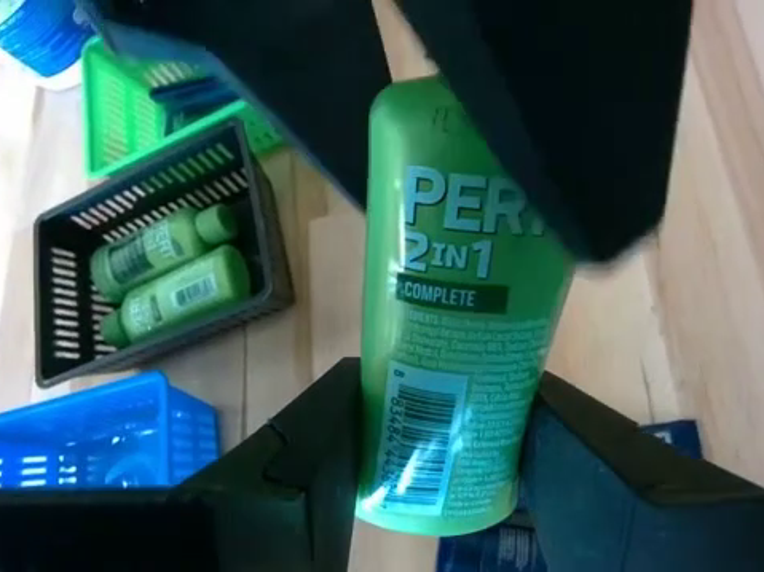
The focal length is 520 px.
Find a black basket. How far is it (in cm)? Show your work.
Location: (201, 174)
Opposite edges: (112, 178), (178, 347)
Apparent size = sqrt((178 - 112)^2 + (347 - 178)^2) = 181 px
Real size: about 11.0 cm
Depth = focal length * real size / apparent size = 520 * 11.0 / 181 = 31.6 cm
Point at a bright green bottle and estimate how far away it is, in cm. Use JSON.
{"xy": [468, 278], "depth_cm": 8.2}
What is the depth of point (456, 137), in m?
0.073
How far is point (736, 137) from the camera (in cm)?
26.1
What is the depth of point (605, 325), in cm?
25.9
